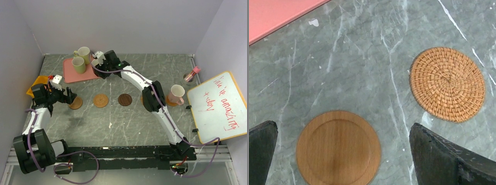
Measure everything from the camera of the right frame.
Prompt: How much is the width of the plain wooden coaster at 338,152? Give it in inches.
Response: about 3.5 inches

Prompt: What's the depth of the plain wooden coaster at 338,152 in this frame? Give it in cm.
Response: about 25.0 centimetres

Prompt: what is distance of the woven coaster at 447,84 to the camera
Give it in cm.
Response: about 29.0 centimetres

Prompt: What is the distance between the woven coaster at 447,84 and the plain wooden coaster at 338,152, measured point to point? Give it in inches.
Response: about 6.2 inches

